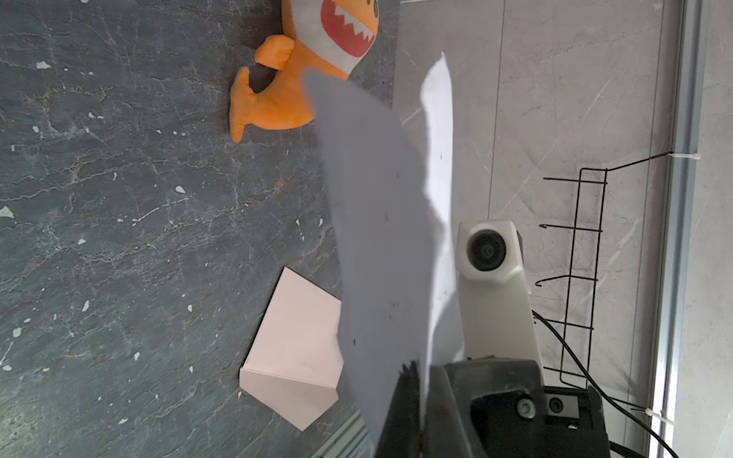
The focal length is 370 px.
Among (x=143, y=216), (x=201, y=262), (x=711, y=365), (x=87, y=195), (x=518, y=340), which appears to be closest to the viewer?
(x=518, y=340)

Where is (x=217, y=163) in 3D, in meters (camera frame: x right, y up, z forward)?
(-0.142, 0.063, 0.386)

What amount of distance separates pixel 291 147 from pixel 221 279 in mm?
160

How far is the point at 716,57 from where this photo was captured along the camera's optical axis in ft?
1.531

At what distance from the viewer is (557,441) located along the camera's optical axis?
15.6cm

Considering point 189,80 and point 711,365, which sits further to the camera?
point 711,365

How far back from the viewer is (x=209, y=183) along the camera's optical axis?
1.250ft

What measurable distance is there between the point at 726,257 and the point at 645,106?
24.5cm

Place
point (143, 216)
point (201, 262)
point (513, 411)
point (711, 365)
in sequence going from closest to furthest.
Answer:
point (513, 411) → point (143, 216) → point (201, 262) → point (711, 365)

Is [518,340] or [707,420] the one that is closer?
[518,340]

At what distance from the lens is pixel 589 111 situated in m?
0.568

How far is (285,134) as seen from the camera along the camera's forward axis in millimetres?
455

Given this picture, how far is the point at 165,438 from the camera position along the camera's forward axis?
390mm

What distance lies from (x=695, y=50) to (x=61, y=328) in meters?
0.777

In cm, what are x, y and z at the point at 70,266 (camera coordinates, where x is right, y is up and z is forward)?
(-20.4, -2.2, 30.2)

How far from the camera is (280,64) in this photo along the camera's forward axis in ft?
1.300

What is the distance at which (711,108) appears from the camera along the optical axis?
1.570 feet

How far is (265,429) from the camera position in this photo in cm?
50.8

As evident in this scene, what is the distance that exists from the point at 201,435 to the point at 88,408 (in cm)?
12.3

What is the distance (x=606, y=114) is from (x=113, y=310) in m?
0.674

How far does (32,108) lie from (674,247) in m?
0.725

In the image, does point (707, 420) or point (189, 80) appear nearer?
point (189, 80)

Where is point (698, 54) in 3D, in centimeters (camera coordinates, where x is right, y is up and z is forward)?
(48.9, 23.8, 46.0)
